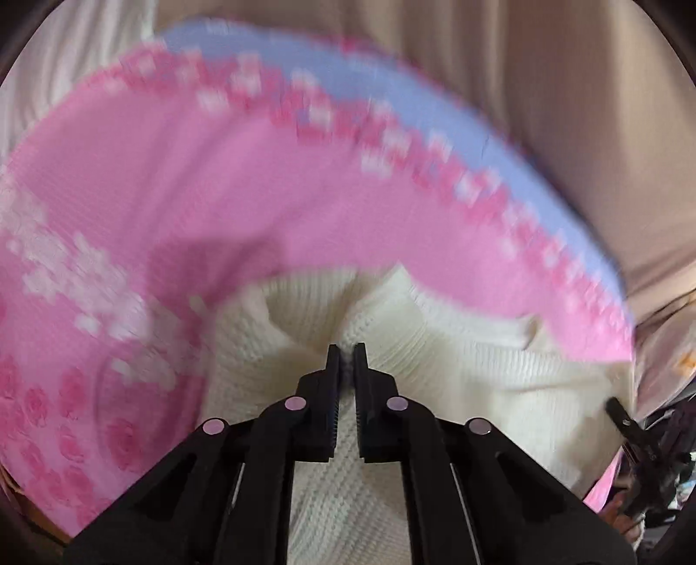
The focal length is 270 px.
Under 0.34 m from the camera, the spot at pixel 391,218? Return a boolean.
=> True
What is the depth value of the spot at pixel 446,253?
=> The depth is 24.5 cm.
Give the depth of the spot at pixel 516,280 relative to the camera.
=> Estimated at 28.2 cm.
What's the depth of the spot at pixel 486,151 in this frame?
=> 36.0 cm or so.
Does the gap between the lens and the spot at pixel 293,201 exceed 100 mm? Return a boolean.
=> True
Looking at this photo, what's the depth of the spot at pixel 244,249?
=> Roughly 17.3 cm.
